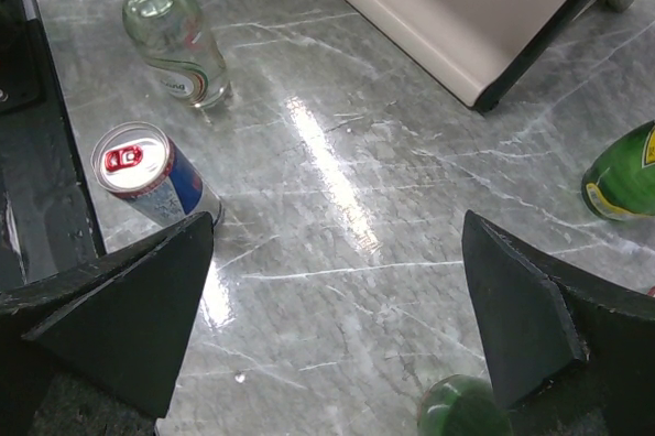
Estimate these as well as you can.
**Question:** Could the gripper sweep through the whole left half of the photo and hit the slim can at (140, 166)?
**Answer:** Yes

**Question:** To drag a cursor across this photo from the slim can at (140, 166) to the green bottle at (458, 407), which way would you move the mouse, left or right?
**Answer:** Right

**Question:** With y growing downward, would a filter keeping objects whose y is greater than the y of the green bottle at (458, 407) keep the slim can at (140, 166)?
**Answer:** No

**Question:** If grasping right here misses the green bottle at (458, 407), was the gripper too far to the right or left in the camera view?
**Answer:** Left

